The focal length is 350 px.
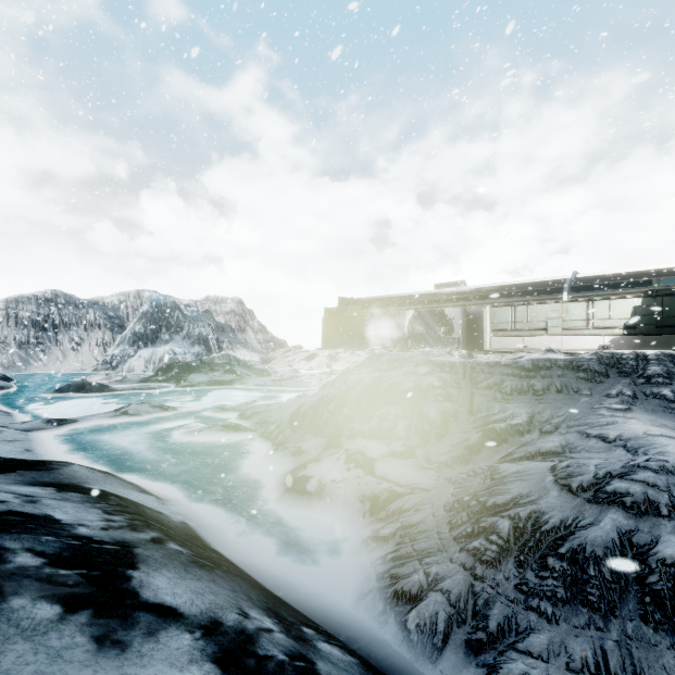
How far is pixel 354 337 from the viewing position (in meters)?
28.1

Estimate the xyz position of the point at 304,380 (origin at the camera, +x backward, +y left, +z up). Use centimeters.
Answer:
(-1357, 128, -174)

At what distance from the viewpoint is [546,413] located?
14.6 feet

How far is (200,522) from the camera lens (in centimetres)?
332

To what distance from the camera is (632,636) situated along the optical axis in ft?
5.51

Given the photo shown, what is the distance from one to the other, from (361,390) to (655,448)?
3.71 metres

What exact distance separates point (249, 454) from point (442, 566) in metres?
3.84

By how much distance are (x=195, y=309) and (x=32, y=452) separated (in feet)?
78.8

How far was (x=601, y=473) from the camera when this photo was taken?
2.44 metres

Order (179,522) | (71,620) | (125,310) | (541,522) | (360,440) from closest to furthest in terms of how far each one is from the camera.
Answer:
(71,620)
(541,522)
(179,522)
(360,440)
(125,310)

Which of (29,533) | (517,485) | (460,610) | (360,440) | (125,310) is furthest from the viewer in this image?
(125,310)

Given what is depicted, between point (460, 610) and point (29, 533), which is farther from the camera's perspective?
point (460, 610)

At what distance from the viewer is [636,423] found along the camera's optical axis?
3.75m

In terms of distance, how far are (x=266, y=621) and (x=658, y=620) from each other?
190 centimetres

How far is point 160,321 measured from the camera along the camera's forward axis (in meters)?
24.3

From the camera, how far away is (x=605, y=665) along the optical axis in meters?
1.61

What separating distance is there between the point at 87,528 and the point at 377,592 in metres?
1.86

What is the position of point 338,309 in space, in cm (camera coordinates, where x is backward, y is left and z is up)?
(-3058, -9, 239)

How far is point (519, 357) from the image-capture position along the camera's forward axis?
16449 millimetres

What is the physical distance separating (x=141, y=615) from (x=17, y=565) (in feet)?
1.64

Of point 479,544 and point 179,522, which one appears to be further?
point 179,522

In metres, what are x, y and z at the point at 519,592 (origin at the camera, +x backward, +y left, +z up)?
(-2.00, -1.05, -1.48)

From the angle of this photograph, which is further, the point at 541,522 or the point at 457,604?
the point at 541,522
